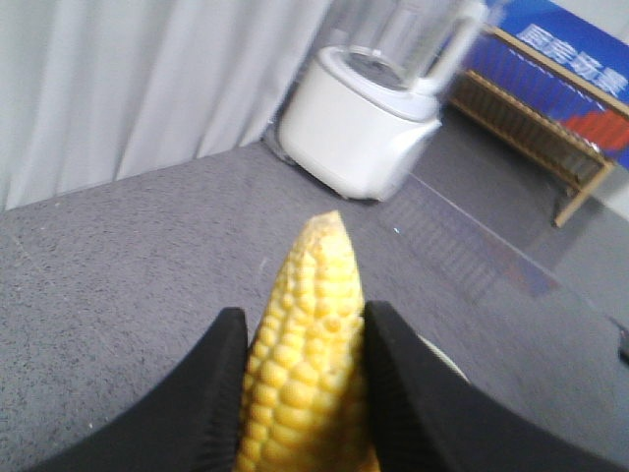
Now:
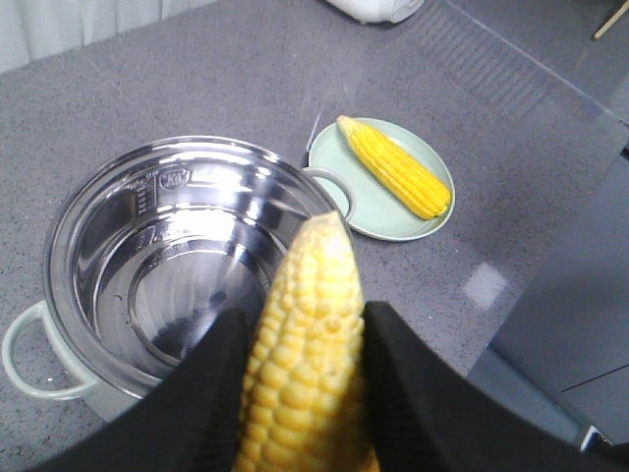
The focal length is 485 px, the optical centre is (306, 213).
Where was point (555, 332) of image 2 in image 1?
out of view
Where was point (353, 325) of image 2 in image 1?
moved
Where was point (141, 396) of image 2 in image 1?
out of view
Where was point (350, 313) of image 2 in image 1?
moved
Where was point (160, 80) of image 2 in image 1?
[109, 263]
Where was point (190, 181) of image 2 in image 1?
out of view
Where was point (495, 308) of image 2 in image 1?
out of view
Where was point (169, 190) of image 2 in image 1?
out of view
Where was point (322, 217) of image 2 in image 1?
moved
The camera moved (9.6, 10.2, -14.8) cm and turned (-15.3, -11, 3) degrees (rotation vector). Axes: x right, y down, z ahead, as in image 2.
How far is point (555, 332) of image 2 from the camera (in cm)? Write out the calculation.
In image 1: out of view, so can't triangulate
Depth by eye ≈ 127.3 cm
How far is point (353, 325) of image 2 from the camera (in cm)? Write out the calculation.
In image 1: it moved, so can't triangulate
Depth by eye ≈ 10.2 cm
